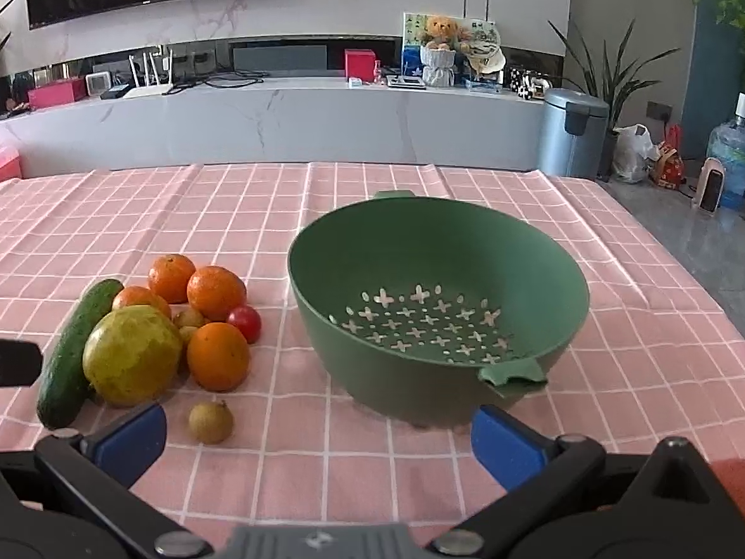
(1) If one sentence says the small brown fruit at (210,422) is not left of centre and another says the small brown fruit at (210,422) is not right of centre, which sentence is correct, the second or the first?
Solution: the second
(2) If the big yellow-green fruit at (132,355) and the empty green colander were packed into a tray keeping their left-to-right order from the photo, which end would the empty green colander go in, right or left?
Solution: right
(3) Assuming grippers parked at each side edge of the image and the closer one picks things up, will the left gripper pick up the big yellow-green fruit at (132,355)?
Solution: yes
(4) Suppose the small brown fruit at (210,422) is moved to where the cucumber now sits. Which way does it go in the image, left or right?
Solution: left
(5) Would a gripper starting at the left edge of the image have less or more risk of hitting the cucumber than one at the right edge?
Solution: more
